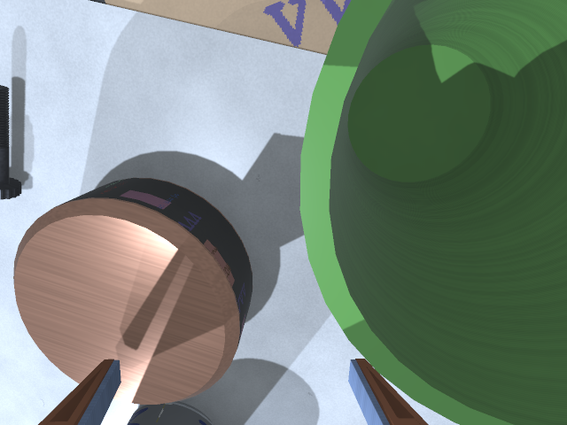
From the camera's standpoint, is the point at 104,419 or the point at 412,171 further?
the point at 104,419

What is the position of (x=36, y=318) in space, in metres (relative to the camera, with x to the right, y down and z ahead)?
(-0.089, 0.038, 0.109)

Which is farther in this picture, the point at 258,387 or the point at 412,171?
the point at 258,387

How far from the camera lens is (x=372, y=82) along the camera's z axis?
0.344ft

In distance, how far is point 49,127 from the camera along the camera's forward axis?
0.120m

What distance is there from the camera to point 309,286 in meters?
0.136

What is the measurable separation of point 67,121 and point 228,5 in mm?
75

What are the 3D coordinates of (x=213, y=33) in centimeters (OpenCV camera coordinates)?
(-2.4, -5.9, 10.6)

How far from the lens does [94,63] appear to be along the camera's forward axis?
0.111 metres

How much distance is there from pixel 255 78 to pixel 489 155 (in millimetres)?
75

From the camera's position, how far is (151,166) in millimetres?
123

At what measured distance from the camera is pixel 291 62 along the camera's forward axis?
4.24 inches

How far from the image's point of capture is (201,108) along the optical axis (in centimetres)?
11.4

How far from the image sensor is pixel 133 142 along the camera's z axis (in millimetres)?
120

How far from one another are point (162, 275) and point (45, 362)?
0.130 meters

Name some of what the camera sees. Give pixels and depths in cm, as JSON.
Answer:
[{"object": "cup", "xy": [476, 203], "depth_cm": 9.3}, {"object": "can", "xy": [136, 288], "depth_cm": 10.1}]

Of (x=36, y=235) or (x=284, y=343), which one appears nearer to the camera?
(x=36, y=235)

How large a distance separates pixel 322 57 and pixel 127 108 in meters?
0.072
